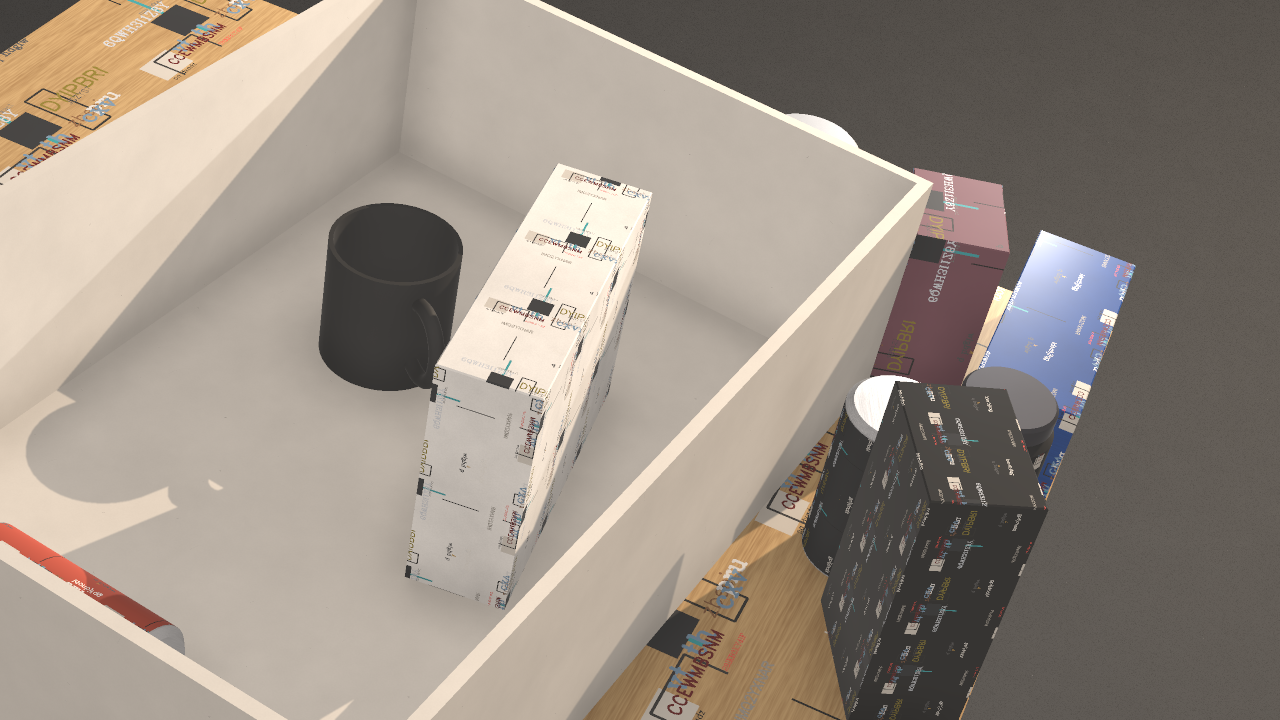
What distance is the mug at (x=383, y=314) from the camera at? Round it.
4 feet
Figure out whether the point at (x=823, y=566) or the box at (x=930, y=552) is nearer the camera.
the box at (x=930, y=552)
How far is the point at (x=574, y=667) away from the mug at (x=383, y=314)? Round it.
1 foot
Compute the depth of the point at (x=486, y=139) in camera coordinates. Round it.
5 feet
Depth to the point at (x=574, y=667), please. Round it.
3 feet
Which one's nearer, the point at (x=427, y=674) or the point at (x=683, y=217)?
the point at (x=427, y=674)
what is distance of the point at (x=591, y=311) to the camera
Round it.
4 feet
